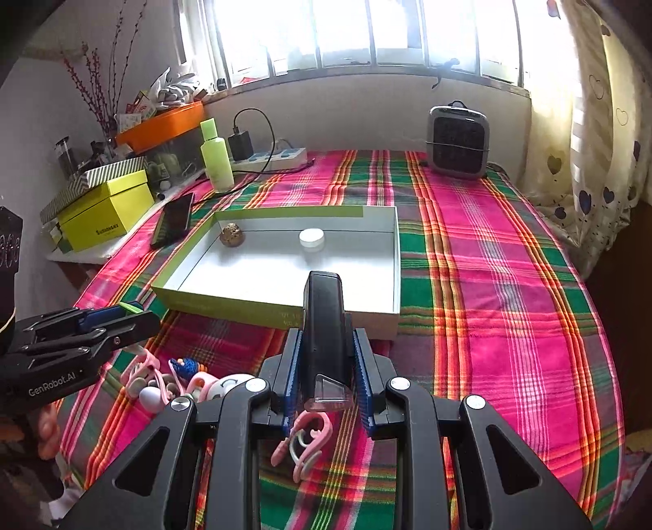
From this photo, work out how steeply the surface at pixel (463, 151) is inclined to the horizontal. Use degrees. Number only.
87
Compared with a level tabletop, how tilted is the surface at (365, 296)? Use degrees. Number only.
1
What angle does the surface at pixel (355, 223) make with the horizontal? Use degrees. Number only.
85
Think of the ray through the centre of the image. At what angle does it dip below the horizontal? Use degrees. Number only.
41
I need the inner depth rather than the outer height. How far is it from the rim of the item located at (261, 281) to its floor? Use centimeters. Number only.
3
